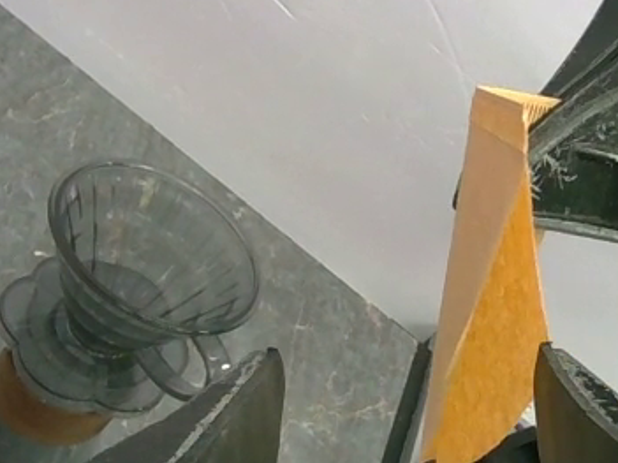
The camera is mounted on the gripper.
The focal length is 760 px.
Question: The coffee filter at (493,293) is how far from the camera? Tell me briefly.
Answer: Roughly 18.7cm from the viewpoint.

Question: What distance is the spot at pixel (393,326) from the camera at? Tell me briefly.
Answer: Roughly 81.0cm from the viewpoint.

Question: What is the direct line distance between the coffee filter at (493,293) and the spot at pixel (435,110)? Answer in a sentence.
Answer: My estimate is 59.0cm.

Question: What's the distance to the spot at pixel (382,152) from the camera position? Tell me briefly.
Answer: Approximately 79.0cm.

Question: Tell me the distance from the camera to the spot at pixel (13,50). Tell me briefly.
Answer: Roughly 75.2cm from the viewpoint.

